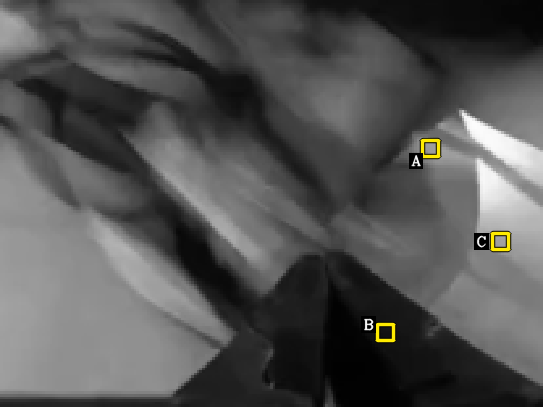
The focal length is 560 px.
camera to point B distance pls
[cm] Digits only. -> 7.3
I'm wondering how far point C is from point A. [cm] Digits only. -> 3.3
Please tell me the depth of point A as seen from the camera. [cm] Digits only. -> 16.0
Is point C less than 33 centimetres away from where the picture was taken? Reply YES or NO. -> YES.
